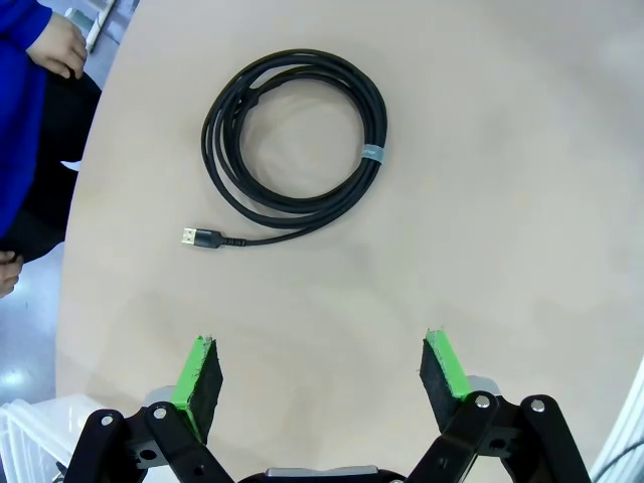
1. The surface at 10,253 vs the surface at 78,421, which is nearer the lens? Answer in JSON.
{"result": "surface at 78,421"}
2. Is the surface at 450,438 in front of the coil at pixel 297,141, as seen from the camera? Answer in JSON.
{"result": true}
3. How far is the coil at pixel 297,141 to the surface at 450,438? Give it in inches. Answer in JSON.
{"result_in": 9.8}
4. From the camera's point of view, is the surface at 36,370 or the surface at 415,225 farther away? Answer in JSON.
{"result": "surface at 36,370"}
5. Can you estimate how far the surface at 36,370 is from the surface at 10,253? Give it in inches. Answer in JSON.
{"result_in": 61.8}
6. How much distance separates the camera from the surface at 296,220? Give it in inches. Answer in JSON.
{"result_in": 10.8}
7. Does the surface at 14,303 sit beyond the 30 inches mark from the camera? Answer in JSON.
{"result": true}
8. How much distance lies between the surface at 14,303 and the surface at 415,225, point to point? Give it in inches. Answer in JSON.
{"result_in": 86.5}
